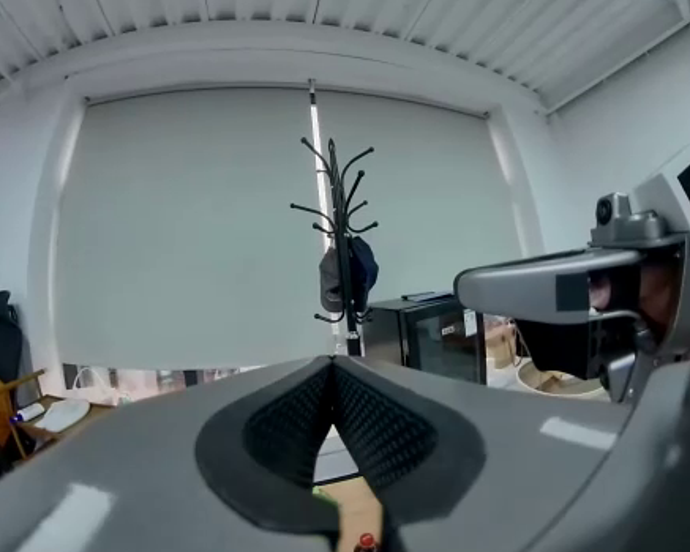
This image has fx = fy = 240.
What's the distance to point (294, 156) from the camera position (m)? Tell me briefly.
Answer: Point (294, 156) appears at a camera distance of 1.36 m.
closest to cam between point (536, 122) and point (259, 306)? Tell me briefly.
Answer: Of point (259, 306) and point (536, 122), the one nearer the lens is point (259, 306).
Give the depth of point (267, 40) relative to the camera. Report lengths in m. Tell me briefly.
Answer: The distance between the lens and point (267, 40) is 1.03 m.
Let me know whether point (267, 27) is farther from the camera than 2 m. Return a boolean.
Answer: False
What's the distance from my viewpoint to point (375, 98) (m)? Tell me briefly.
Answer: The estimated depth of point (375, 98) from the camera is 1.54 m.
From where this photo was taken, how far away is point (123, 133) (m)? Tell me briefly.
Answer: Measured from the camera, point (123, 133) is 1.03 m away.
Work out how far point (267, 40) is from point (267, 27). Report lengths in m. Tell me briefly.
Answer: The actual distance between point (267, 40) and point (267, 27) is close to 0.13 m.
